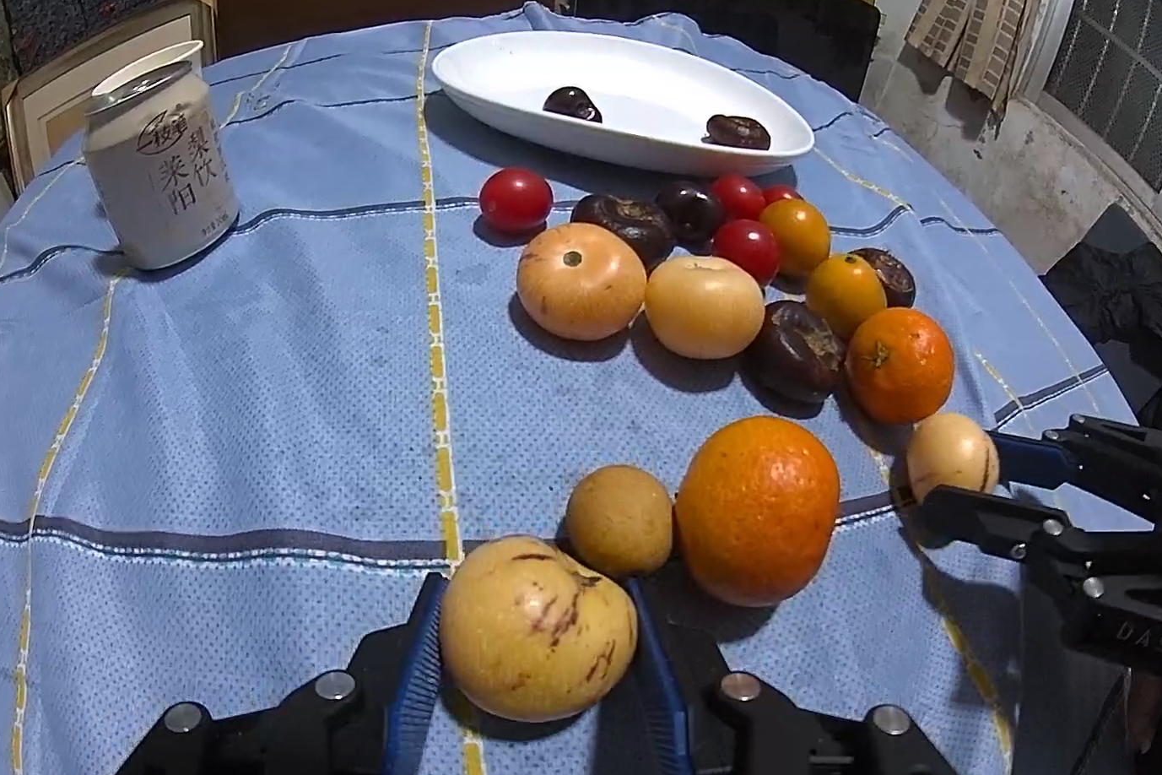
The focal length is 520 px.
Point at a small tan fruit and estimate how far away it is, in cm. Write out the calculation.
Position in the image: (620, 520)
Edges: (563, 522), (673, 522)
Apparent size = 673 - 563 = 110 px
Actual size ≈ 2.7 cm
Distance = focal length * actual size / apparent size = 520 * 2.7 / 110 = 12.8 cm
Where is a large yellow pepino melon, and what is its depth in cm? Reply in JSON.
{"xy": [536, 631], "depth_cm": 8.8}
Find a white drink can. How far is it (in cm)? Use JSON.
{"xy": [160, 171], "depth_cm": 14.7}
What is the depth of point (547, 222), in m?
0.213
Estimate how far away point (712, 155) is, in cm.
21.1
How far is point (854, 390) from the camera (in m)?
0.169
